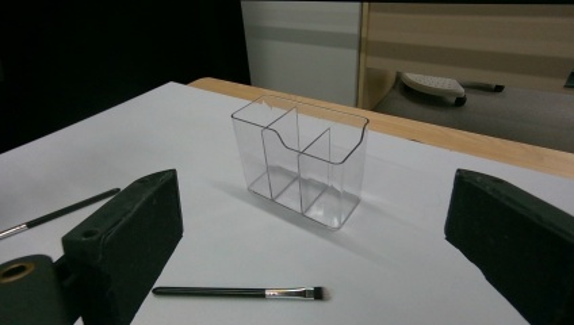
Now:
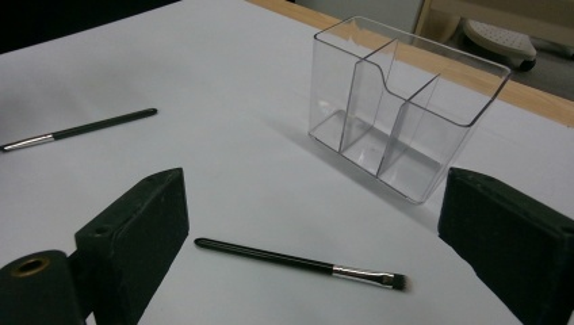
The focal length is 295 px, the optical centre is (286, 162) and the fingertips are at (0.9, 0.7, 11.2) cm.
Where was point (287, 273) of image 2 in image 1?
[228, 303]
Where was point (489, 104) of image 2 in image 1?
[359, 145]
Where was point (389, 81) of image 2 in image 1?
[286, 141]
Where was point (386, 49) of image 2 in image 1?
[286, 117]
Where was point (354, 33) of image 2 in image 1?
[262, 109]
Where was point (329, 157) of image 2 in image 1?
[264, 205]
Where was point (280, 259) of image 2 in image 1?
[223, 292]
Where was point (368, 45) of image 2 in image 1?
[272, 116]
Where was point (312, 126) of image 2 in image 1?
[249, 182]
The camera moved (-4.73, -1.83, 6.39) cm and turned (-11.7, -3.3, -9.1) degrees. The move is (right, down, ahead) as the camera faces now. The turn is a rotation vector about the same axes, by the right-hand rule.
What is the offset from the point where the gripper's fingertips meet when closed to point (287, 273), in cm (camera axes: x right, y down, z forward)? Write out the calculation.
In image 1: (228, 303)
Lens distortion: small
Without the rotation = (228, 303) rotated by (11.7, 3.3, 9.1) degrees = (233, 225)
Shift in x = 233 - 287 = -54 px
Pixels from centre = 233 - 286 = -53 px
Depth = (focal length * move right - pixels from centre * move ahead) / shift = (295 * (-4.73) - (-53) * 6.39) / (-54) = (-1395.35 - (-338.67)) / (-54) = -1056.68 / (-54) = 19.6 cm
Right of the camera = (x - centre x) * depth / focal length = (287 - 286) * 19.6 / 295 = 0.1 cm
Down from the camera = (y - centre y) * depth / focal length = (273 - 162) * 19.6 / 295 = 7.4 cm
Offset = (right, down, depth) - fingertips = (0.1, 7.4, 19.6) - (0.9, 0.7, 11.2) = (-0.8, 6.7, 8.4) cm
Is that point where the fingertips would close? no
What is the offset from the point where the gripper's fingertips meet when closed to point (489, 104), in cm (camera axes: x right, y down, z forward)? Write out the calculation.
In image 1: (359, 145)
Lens distortion: small
Without the rotation = (359, 145) rotated by (11.7, 3.3, 9.1) degrees = (387, 96)
Shift in x = 387 - 489 = -102 px
Pixels from centre = 387 - 286 = 101 px
Depth = (focal length * move right - pixels from centre * move ahead) / shift = (295 * (-4.73) - 101 * 6.39) / (-102) = (-1395.35 - 645.39) / (-102) = -2040.74 / (-102) = 20.0 cm
Right of the camera = (x - centre x) * depth / focal length = (489 - 286) * 20.0 / 295 = 13.8 cm
Down from the camera = (y - centre y) * depth / focal length = (104 - 162) * 20.0 / 295 = -3.9 cm
Offset = (right, down, depth) - fingertips = (13.8, -3.9, 20.0) - (0.9, 0.7, 11.2) = (12.9, -4.6, 8.8) cm
Is that point where the fingertips would close? no
